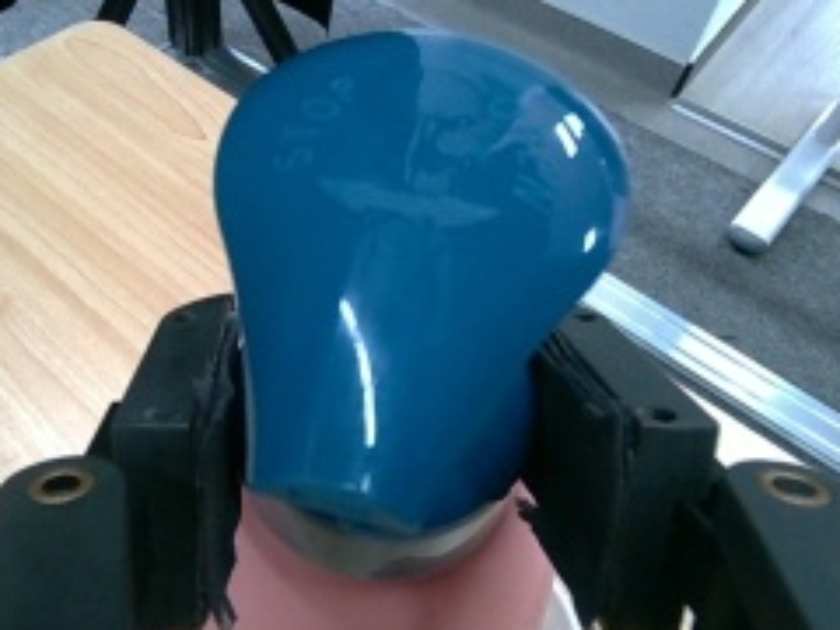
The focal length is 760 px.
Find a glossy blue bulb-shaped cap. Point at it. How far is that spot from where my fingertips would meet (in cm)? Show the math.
Where the fingertips would meet: pixel (370, 355), depth ≈ 11.2 cm
Glossy blue bulb-shaped cap: pixel (421, 173), depth ≈ 7.6 cm
Forward = object depth − fingertip depth = 7.6 − 11.2 = -3.6 cm
Right of the fingertips ≈ 0.2 cm
Down from the fingertips ≈ -2.0 cm
Straight-line distance = √(forward² + right² + down²) = √((-3.6)² + 0.2² + (-2.0)²) = 4.1 cm
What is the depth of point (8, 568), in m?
0.058
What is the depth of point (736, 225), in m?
1.245
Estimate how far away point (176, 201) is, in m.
0.418
